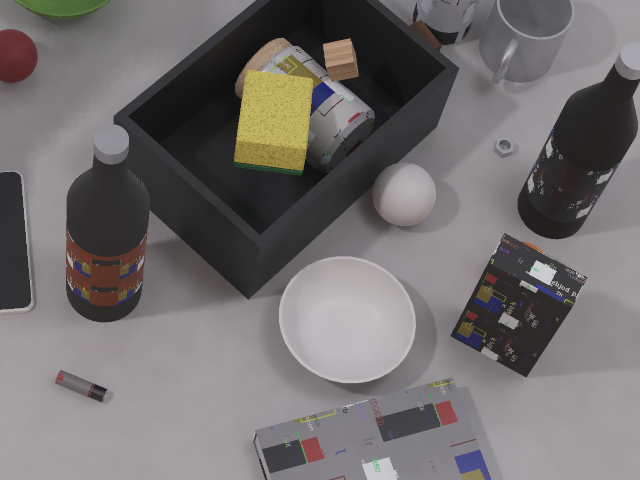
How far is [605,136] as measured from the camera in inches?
63.25

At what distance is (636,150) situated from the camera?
1.849m

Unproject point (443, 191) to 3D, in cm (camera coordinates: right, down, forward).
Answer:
(13.3, -5.2, 179.2)

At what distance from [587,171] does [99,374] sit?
523 millimetres

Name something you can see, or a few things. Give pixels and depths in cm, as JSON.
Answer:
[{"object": "block", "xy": [340, 60], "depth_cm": 171.1}, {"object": "battery", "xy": [81, 386], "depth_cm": 162.2}]

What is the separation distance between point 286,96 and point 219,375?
286 mm

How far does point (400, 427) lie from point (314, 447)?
0.290 feet

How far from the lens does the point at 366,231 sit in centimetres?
175.8

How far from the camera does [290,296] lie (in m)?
1.679

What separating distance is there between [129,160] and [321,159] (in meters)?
0.198

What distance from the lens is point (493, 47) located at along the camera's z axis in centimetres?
184.1

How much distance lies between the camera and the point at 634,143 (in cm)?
185.3

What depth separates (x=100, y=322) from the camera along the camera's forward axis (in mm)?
1670

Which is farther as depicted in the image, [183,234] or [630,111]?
[183,234]

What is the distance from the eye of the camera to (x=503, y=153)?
181.2cm

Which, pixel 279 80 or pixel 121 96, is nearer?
pixel 279 80

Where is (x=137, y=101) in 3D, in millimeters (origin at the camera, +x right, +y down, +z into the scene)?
(-181, -137, 1651)

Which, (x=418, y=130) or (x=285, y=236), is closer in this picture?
(x=285, y=236)
